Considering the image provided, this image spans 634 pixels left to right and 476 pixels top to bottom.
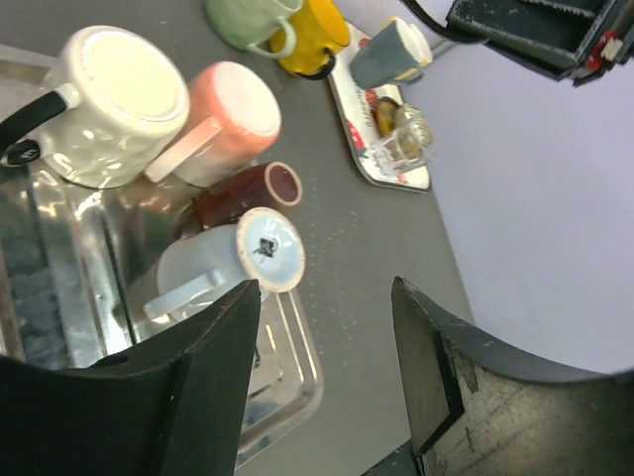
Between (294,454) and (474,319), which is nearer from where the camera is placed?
(294,454)

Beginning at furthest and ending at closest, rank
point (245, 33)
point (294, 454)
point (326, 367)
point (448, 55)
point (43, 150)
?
point (448, 55), point (245, 33), point (326, 367), point (294, 454), point (43, 150)

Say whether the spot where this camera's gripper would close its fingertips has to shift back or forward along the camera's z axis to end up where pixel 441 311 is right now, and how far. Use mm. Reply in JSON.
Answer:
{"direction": "back", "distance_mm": 41}

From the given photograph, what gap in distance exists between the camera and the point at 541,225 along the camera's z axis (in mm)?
750

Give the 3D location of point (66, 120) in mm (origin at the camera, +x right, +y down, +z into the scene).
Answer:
(-161, -74, 241)

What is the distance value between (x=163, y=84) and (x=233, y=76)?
0.07 m

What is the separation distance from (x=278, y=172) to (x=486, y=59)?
2.331 feet

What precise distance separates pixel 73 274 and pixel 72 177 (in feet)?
0.24

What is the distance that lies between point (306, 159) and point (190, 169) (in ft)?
0.68

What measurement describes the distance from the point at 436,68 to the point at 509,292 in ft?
1.76

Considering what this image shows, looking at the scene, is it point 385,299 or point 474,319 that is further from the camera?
point 474,319

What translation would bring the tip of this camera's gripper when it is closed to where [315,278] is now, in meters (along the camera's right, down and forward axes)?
(-0.009, 0.028, 0.313)

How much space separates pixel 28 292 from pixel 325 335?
0.28 metres

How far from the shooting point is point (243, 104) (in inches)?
12.79

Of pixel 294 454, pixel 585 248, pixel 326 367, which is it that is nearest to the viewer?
pixel 294 454

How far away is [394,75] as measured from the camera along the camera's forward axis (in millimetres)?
694

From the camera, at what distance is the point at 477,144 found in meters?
0.84

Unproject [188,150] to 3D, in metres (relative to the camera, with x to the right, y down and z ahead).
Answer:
(-0.106, -0.070, 0.307)

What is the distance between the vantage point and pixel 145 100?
257 mm

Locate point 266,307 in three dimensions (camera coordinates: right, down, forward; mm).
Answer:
(-56, 70, 391)

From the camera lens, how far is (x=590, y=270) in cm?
69.5

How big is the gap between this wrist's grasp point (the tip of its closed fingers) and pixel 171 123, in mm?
191

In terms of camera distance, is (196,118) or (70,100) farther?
(196,118)

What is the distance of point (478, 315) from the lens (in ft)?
2.71

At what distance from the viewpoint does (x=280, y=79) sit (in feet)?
1.78

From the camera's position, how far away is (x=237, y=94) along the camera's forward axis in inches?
12.75

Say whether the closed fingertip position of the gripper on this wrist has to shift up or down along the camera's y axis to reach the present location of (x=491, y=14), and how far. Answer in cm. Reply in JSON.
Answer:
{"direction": "up", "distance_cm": 15.5}
